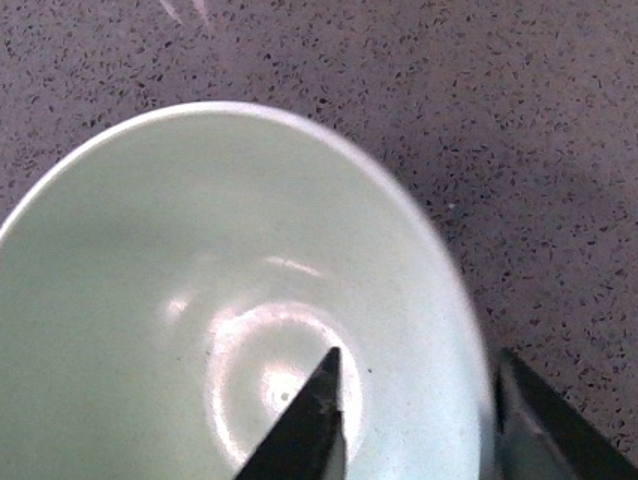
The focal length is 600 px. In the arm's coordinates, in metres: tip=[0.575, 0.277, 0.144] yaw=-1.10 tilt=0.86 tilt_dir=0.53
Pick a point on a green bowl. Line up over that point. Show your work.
Green bowl: pixel (162, 293)
Spot straight below the gripper: (401, 391)
Error right in the image ~ -0.067 m
Error up in the image ~ 0.025 m
Image right, in the arm's axes = (cos(yaw), sin(yaw)) = (cos(-1.10), sin(-1.10)) = (0.454, -0.891)
Image up, in the arm's axes = (-sin(yaw), cos(yaw)) = (0.891, 0.454)
Move = error right * image right + error up * image up = -0.067 * (0.454, -0.891) + 0.025 * (0.891, 0.454) = (-0.008, 0.071) m
Goal = tip + move = (0.575, 0.277) + (-0.008, 0.071) = (0.567, 0.348) m
Length of the move = sqrt((-0.008)**2 + 0.071**2) = 0.071 m
Lined up before moving (within 0.02 m)? 0.071 >= 0.02, so no
